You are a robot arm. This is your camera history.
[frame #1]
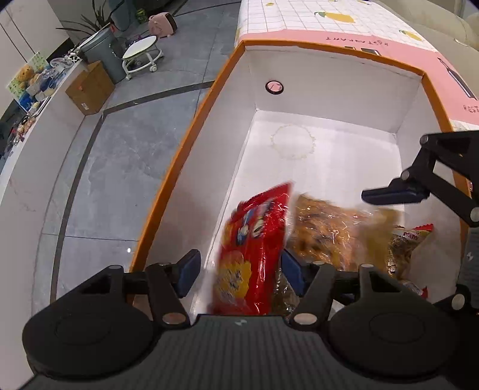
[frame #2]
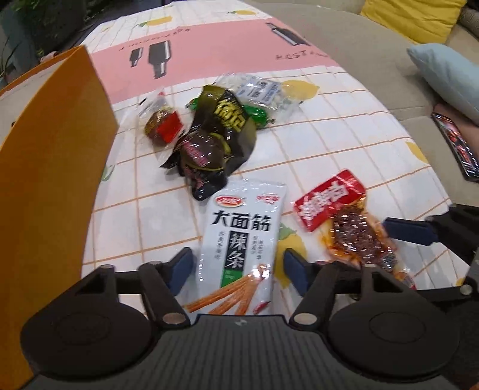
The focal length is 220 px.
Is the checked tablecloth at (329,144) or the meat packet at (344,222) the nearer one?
the meat packet
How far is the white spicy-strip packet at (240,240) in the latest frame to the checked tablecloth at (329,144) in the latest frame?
around 5.7in
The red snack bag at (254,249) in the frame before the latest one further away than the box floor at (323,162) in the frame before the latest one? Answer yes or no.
no
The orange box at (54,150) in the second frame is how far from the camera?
around 4.8in
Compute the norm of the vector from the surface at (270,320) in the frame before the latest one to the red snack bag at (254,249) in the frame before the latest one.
around 2.7in
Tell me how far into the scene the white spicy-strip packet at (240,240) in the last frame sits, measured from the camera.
around 6.3in
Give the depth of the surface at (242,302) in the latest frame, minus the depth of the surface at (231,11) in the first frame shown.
-53.0in
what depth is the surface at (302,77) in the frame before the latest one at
around 9.1in
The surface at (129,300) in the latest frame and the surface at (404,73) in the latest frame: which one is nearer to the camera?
the surface at (129,300) in the latest frame
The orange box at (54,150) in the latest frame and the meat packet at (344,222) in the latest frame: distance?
around 9.3in
